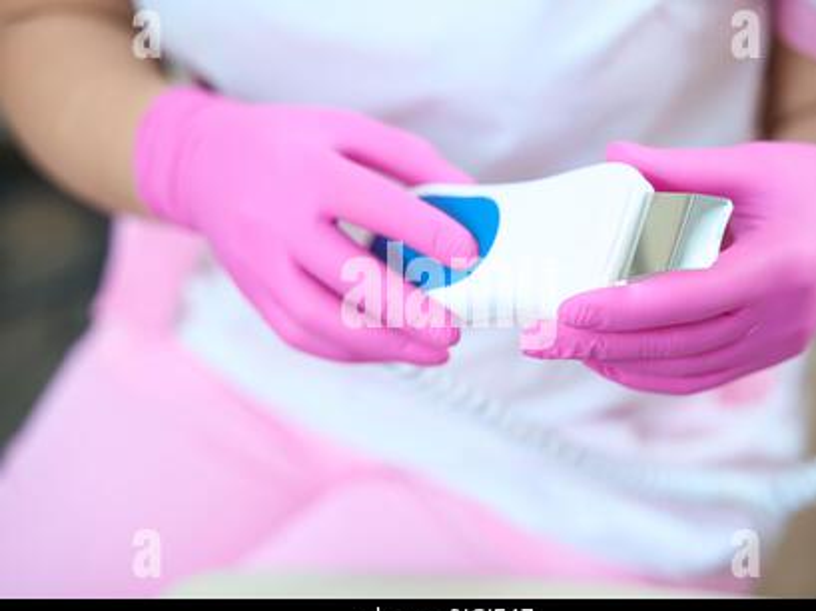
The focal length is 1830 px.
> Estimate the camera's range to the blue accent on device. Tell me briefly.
Roughly 80 centimeters from the viewpoint.
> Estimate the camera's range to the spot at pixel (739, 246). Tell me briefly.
Roughly 80 centimeters from the viewpoint.
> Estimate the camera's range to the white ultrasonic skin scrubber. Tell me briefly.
Roughly 75 centimeters from the viewpoint.
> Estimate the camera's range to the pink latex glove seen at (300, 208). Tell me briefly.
Roughly 84 centimeters from the viewpoint.
